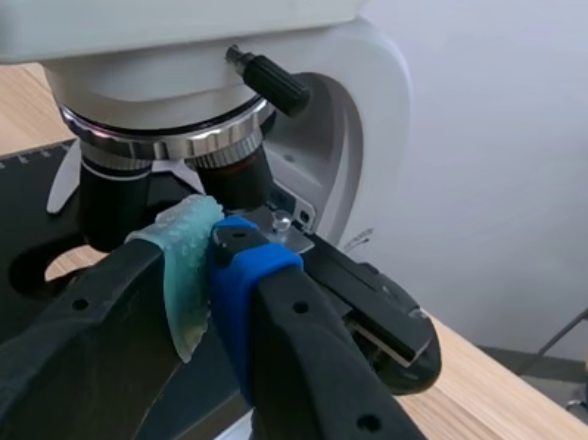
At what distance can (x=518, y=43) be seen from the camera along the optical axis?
1097 millimetres

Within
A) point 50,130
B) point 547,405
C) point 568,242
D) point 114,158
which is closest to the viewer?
point 114,158

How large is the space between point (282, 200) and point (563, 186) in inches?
43.88

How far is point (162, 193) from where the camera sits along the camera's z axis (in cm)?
23.2

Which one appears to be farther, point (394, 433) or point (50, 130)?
point (50, 130)

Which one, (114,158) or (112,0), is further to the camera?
(114,158)

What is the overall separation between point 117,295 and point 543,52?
1164 millimetres

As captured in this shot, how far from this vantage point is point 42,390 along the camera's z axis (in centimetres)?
7.1

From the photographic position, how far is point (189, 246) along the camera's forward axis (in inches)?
4.48

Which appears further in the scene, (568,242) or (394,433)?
(568,242)

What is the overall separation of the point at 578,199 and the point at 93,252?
1073mm

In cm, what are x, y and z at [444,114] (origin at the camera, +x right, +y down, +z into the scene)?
(30.8, -21.8, 120.7)

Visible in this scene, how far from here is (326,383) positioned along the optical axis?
0.239 feet

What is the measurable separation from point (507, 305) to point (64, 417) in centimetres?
141.5

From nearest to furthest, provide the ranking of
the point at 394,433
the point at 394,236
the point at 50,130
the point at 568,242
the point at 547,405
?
1. the point at 394,433
2. the point at 547,405
3. the point at 50,130
4. the point at 568,242
5. the point at 394,236

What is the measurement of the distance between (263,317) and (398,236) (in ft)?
4.329

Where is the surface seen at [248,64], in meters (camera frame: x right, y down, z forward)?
(-0.011, -0.037, 0.138)

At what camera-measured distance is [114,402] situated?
9.3cm

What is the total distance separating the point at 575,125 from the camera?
45.33 inches

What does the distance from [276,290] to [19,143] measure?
539 millimetres

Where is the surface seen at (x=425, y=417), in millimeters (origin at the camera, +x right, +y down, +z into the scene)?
(94, 143, 420)

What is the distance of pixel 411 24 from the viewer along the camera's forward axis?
1132 millimetres

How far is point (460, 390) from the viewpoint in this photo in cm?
45.3
